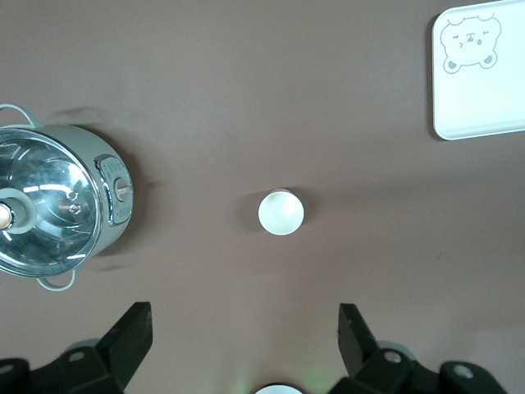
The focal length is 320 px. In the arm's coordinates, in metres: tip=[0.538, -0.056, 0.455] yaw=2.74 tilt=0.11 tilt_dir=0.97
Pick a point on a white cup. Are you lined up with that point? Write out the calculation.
White cup: at (281, 211)
Spot straight below the gripper: (264, 186)
Offset right in the picture ≈ 0.031 m
Offset up in the picture ≈ -0.031 m
Picture right, in the arm's axes = (cos(yaw), sin(yaw)) = (cos(2.74), sin(2.74)) = (-0.920, 0.391)
Picture up, in the arm's axes = (-sin(yaw), cos(yaw)) = (-0.391, -0.920)
Move = offset right · picture right + offset up · picture up = 0.031 · (-0.920, 0.391) + (-0.031) · (-0.391, -0.920) = (-0.016, 0.041) m
Goal = tip + move = (0.538, -0.056) + (-0.016, 0.041) = (0.522, -0.015) m
Distance to move = √((-0.016)² + 0.041²) = 0.044 m
Lined up (within 0.02 m)? 0.044 ≥ 0.02, so no
